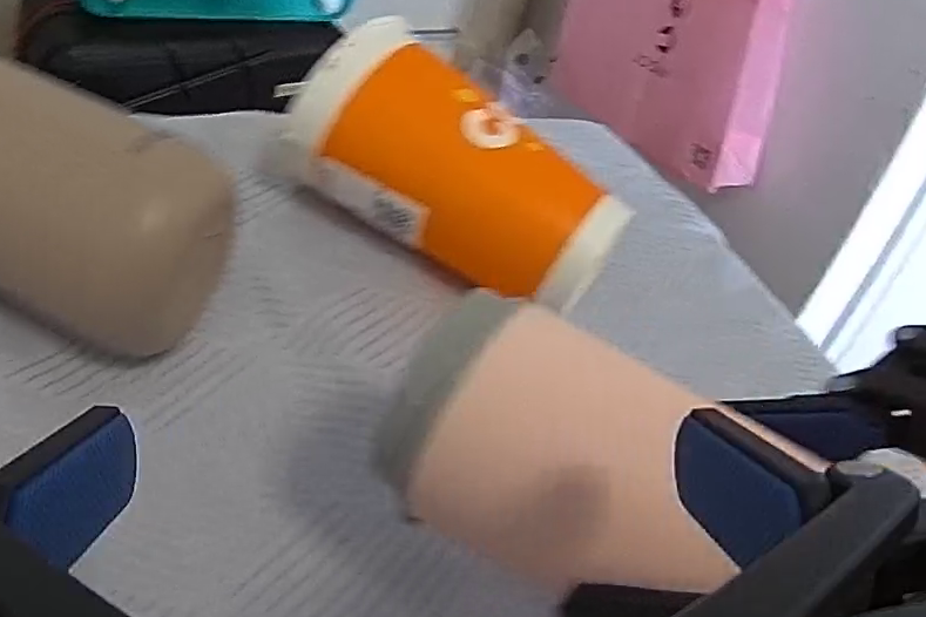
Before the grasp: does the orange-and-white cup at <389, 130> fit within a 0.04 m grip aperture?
No
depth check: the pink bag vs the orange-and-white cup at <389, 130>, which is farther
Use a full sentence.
Comparing the pink bag with the orange-and-white cup at <389, 130>, the object at greater depth is the pink bag.
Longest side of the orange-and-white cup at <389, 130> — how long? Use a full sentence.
In the real world, the longest dimension of the orange-and-white cup at <389, 130> is about 0.139 m.
